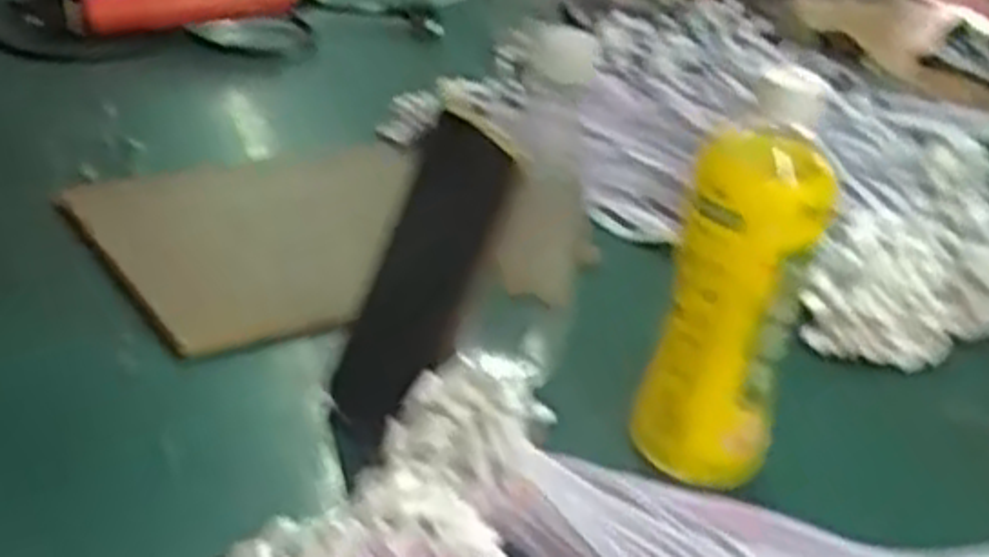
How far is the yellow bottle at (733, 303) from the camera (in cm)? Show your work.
Opposite edges: (796, 66), (688, 485)
Physical size ≈ 20.9 cm
Size in pixels = sqrt((796 - 688)^2 + (485 - 66)^2) = 433 px
Focal length ≈ 1210 px
Depth = focal length * physical size / size in pixels = 1210 * 20.9 / 433 = 58.4 cm
